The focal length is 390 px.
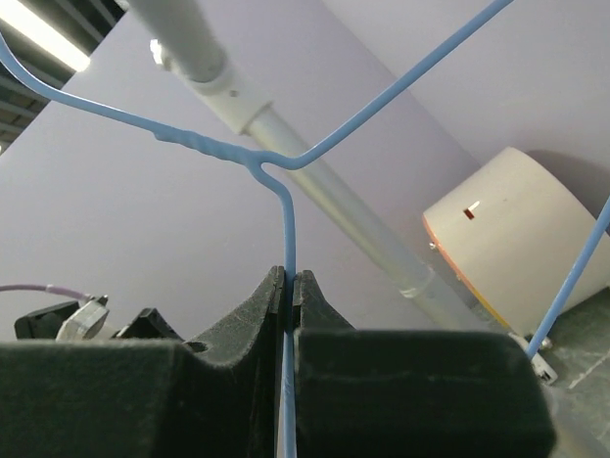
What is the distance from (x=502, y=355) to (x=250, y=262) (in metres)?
0.749

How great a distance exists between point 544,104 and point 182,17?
0.497 meters

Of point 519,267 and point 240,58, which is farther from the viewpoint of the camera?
point 240,58

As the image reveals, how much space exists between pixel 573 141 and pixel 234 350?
22.61 inches

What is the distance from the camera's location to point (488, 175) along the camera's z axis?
55.3 cm

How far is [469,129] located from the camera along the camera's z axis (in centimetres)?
68.7

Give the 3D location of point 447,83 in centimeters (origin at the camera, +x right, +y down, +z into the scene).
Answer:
(23.3, -23.7, 62.1)

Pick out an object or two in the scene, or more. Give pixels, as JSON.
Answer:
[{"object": "light-blue wire hanger", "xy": [285, 216]}]

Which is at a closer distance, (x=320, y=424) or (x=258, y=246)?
(x=320, y=424)

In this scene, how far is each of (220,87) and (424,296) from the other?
153mm

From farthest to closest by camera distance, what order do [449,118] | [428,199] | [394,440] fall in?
1. [428,199]
2. [449,118]
3. [394,440]

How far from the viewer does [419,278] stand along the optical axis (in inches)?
8.38

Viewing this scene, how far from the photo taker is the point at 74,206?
2.411 ft

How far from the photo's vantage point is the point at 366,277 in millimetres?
788

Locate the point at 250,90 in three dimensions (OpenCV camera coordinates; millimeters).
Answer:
(-27, -68, 188)

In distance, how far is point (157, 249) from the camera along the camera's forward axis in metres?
0.755

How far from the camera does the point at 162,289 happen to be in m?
0.767

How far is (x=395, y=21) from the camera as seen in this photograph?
23.26 inches
